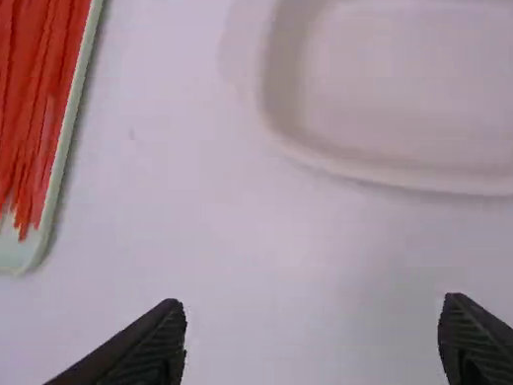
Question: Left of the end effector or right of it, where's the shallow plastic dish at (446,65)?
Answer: right

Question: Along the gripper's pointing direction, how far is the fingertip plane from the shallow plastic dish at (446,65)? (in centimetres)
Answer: around 17.9 centimetres

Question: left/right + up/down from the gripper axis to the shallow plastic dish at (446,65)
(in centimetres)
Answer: right by 8.4 centimetres; up by 2.9 centimetres

